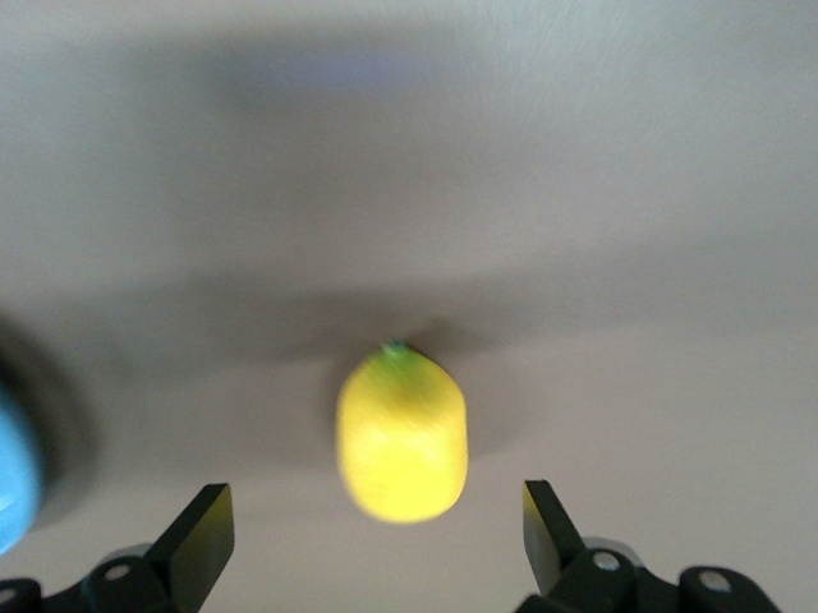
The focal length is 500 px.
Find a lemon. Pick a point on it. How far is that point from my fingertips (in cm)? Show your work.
Where the fingertips would meet: pixel (379, 488), depth: about 16.4 cm
Lemon: pixel (401, 408), depth: about 20.8 cm
Ahead = object depth - fingertip depth = 20.8 - 16.4 = 4.4 cm
Right of the fingertips: about 0.6 cm
Down from the fingertips: about -1.8 cm
Distance = sqrt(ahead^2 + right^2 + down^2) = sqrt(4.4^2 + 0.6^2 + (-1.8)^2) = 4.8 cm
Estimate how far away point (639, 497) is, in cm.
30.2
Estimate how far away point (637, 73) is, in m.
0.192
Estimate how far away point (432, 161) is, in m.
0.209
